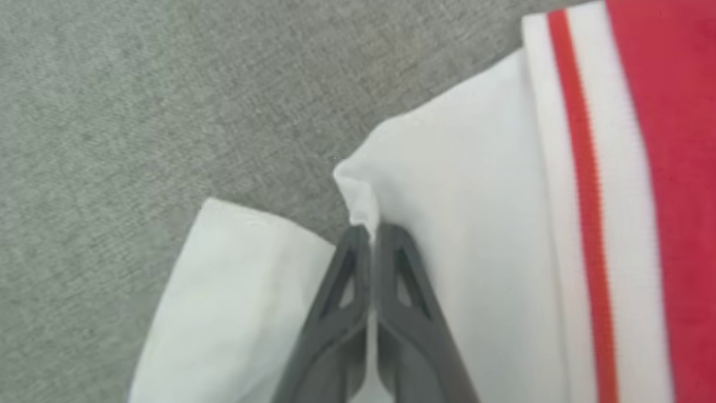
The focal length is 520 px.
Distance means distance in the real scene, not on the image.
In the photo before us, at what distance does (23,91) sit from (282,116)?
60 mm

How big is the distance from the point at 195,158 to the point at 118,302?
0.032m

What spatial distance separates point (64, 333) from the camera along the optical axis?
10.3cm

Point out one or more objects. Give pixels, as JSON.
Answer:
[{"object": "garment", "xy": [485, 276]}]

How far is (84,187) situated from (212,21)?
4.2 cm

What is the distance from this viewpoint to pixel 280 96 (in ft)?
0.317

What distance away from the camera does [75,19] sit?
0.359ft

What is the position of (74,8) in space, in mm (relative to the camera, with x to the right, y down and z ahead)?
(-61, -42, 110)

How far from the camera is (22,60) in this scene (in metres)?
0.112

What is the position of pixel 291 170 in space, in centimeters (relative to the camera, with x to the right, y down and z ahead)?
(-1.2, -0.6, 9.6)

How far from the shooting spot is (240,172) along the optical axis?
0.320 feet

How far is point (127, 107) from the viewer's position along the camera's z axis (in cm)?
10.4

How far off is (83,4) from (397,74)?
0.232 feet

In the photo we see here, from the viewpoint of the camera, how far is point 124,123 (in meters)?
0.104

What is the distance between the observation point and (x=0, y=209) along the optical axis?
109mm
